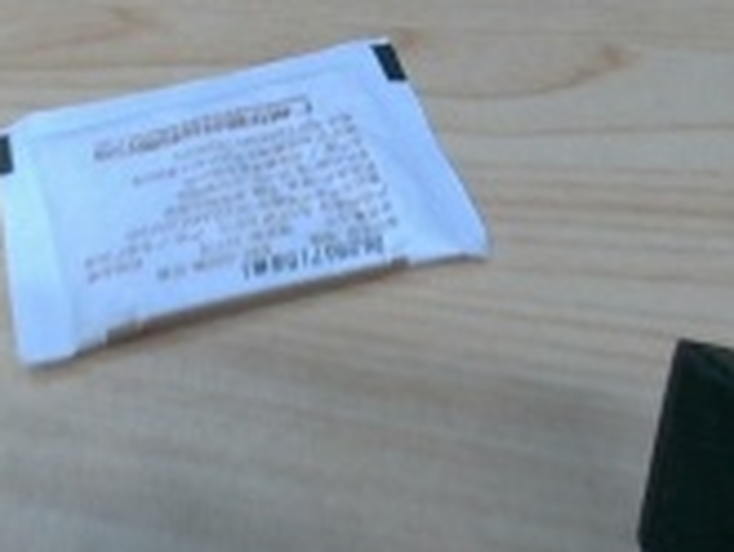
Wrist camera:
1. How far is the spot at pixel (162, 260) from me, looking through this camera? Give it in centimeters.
around 13.9 cm
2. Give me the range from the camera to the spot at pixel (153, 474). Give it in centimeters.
around 12.2 cm
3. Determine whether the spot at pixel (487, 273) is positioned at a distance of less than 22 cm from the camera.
yes
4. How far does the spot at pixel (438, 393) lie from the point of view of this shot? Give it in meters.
around 0.131 m
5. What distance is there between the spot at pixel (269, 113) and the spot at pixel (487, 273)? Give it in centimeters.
around 4.4 cm
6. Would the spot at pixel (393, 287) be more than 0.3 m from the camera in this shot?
no
